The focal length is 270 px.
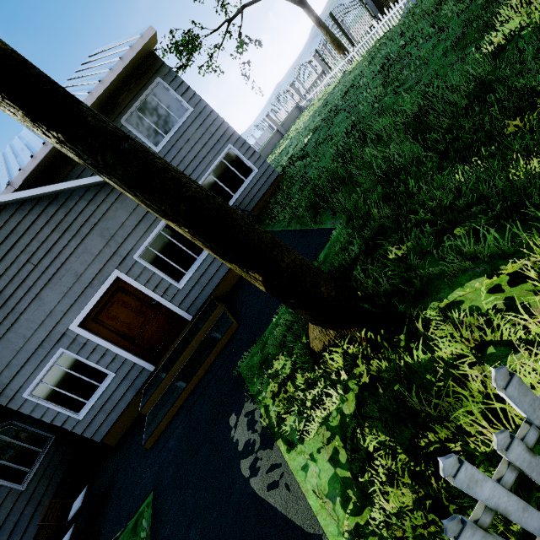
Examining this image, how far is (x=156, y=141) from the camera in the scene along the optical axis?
9.23 m

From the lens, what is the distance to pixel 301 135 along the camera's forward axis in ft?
50.1

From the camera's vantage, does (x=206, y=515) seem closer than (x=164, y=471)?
Yes

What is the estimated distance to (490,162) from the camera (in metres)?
3.09

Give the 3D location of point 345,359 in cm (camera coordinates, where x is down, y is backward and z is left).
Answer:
(94, -285, -80)

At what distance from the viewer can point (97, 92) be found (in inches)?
314

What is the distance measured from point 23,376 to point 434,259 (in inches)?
336

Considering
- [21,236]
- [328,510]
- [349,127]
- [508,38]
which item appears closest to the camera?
[328,510]

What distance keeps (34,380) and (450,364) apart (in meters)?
8.26

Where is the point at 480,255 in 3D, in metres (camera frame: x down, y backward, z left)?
(-0.14, -2.51, -1.96)

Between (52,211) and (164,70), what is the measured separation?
6.25 metres

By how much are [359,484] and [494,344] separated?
4.83 feet

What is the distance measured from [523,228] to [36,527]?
1095cm

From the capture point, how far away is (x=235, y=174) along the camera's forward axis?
33.6ft

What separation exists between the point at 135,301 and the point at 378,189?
613 centimetres

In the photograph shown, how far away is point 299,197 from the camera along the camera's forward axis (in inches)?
320

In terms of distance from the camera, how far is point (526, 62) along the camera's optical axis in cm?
355

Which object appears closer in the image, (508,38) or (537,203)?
(537,203)

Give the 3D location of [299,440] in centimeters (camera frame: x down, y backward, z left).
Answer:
(176, -278, -30)

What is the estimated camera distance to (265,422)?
10.8 feet

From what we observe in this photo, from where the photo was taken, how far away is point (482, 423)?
5.37ft

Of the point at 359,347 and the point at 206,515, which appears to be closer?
the point at 359,347

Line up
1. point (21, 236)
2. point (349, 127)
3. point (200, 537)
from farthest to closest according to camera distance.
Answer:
point (349, 127), point (21, 236), point (200, 537)
